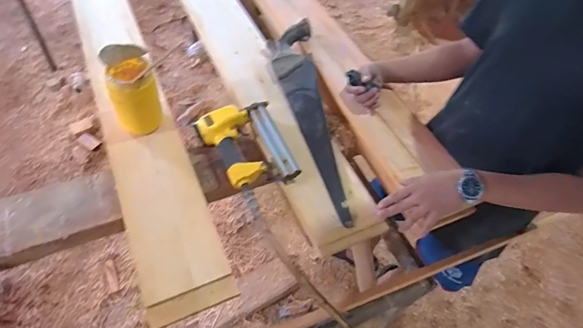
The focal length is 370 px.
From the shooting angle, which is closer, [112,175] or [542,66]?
[542,66]

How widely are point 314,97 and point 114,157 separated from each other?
0.469 meters

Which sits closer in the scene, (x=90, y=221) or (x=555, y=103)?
(x=555, y=103)

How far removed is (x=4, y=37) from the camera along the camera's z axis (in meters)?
2.078

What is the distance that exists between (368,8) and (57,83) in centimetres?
206.4

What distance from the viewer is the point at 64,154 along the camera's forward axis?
173.1cm

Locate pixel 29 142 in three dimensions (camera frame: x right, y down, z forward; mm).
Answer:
(-1253, -105, 1763)

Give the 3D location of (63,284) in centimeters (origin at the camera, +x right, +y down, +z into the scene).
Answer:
(-86.1, 45.6, 139.4)

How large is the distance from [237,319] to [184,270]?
0.788 m

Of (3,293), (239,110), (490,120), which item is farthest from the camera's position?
(3,293)

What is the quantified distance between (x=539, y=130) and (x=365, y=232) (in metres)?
0.350

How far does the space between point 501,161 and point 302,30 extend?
0.590 m

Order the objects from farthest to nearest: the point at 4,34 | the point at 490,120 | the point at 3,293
the point at 4,34 → the point at 3,293 → the point at 490,120

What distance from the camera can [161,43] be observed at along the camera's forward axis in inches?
90.77

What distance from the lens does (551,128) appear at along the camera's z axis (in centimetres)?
62.5

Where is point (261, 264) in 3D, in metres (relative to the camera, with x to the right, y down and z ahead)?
(-0.122, 0.404, 1.489)

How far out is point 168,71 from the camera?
2.149 metres

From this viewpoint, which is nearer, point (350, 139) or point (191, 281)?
point (191, 281)

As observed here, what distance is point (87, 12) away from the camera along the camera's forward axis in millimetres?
1015

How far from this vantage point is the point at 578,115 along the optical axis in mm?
590

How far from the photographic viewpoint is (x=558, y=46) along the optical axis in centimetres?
58.1

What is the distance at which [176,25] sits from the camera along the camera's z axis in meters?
2.372

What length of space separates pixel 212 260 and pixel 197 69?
1716 millimetres
